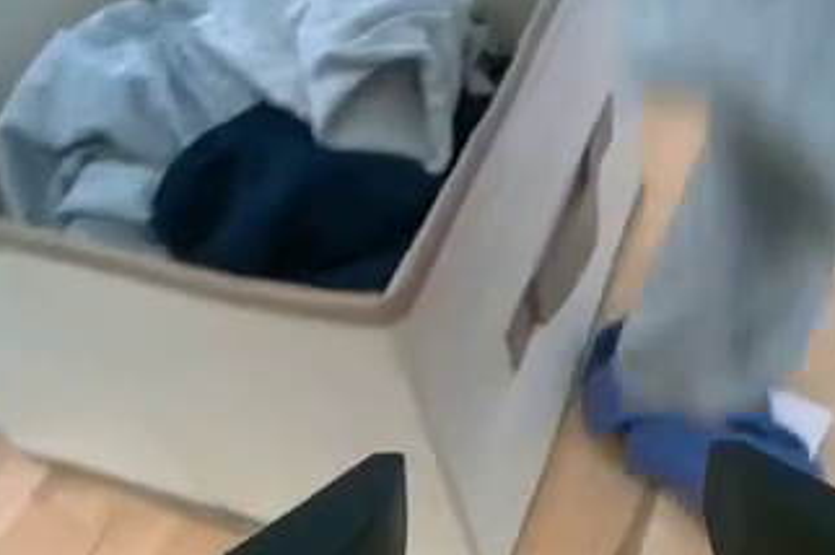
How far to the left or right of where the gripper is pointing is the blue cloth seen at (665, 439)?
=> 3.0 inches to the right
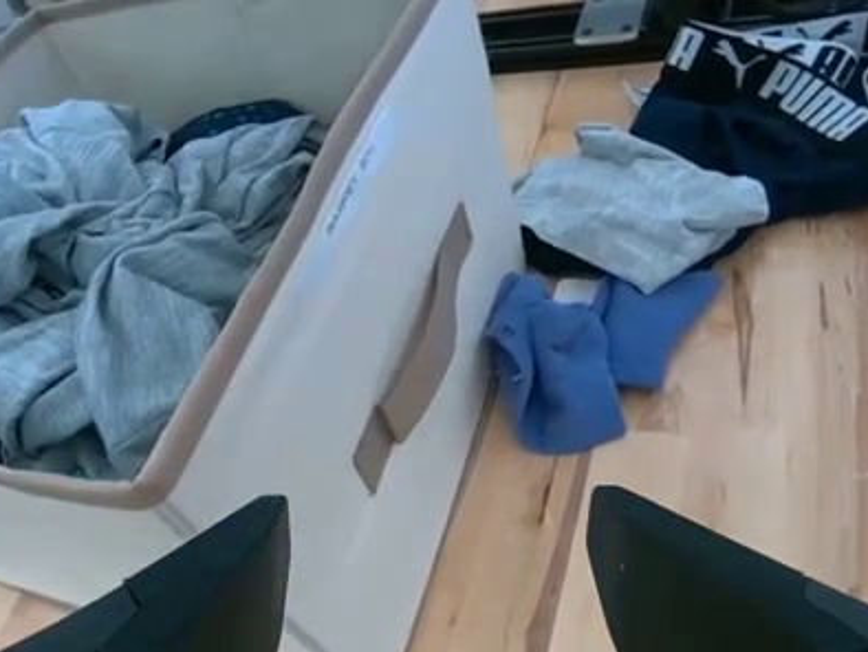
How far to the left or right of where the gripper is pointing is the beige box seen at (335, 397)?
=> 1.1 inches to the left
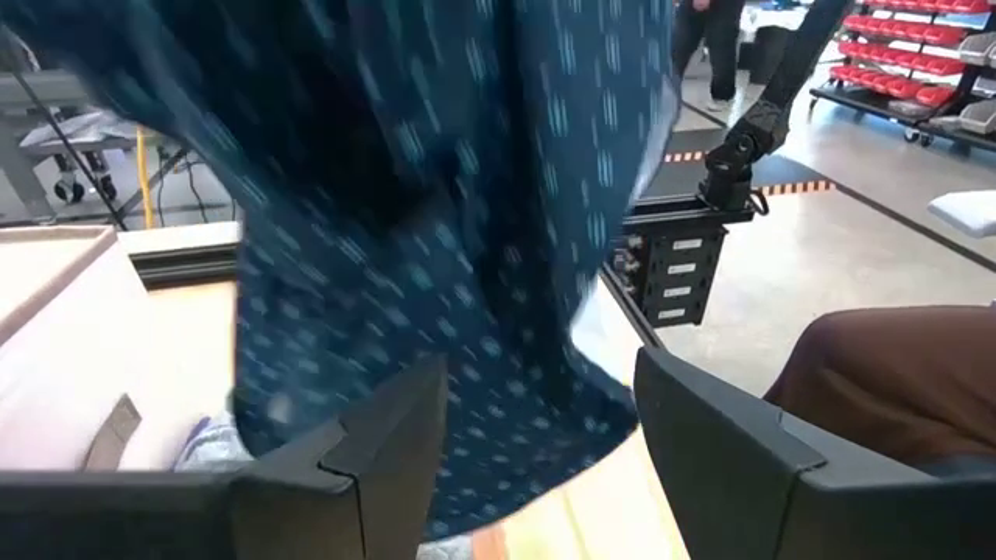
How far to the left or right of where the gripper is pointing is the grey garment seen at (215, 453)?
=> 8.5 inches to the left
